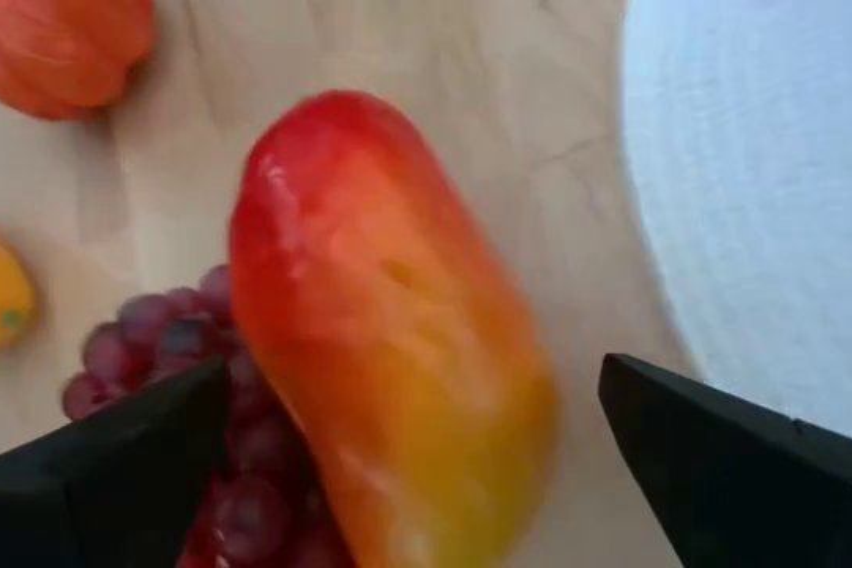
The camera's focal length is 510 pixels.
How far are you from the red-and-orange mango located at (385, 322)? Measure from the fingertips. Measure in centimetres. approx. 2 cm
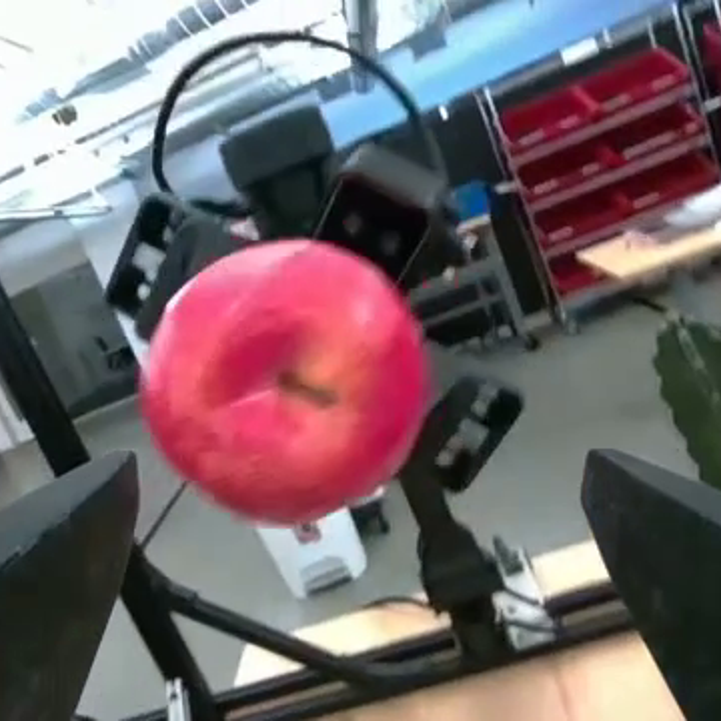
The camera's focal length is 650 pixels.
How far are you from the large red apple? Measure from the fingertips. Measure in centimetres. approx. 6 cm
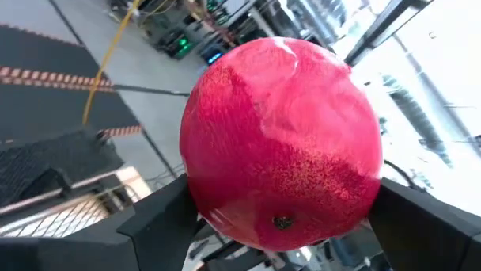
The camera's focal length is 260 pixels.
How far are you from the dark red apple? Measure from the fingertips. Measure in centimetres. approx. 4 cm
